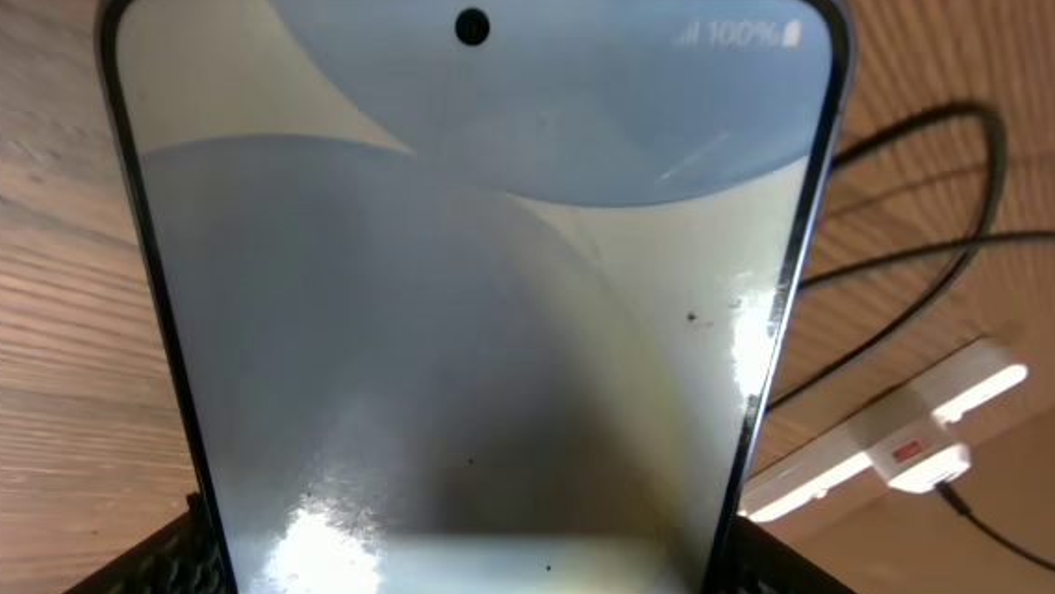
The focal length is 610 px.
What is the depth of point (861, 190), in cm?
21.6
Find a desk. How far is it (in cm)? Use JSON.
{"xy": [12, 197], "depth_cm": 12.1}
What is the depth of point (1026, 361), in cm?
47.0
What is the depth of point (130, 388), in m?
0.17
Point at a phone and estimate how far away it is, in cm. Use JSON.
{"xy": [468, 271], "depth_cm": 6.9}
